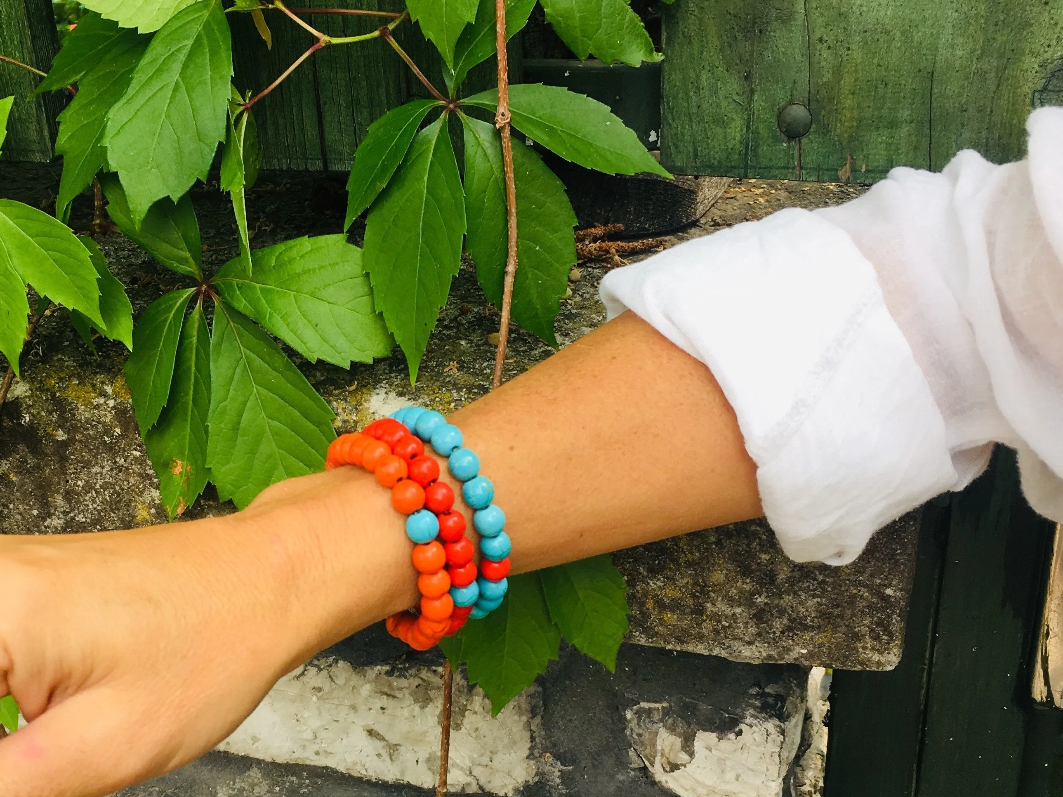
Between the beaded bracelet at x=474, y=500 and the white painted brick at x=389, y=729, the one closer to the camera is the beaded bracelet.
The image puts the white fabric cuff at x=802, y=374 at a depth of 58.1 cm.
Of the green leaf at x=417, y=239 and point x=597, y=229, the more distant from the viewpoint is point x=597, y=229.
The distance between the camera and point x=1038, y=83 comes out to 69.6 cm.
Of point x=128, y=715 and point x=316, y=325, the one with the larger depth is point x=316, y=325.
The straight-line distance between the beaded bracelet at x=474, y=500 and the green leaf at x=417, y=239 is 12.2 cm.
